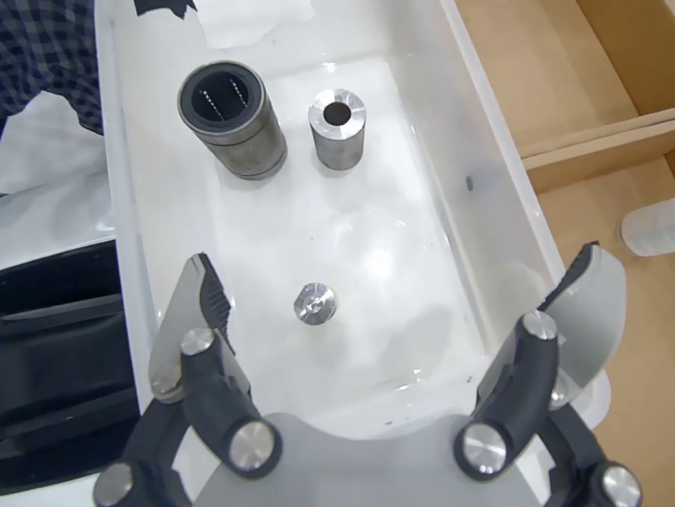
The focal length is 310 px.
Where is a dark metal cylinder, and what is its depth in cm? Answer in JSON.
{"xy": [224, 102], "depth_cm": 20.8}
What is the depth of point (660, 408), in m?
0.227
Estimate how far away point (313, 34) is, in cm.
23.8
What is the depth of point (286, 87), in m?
0.264
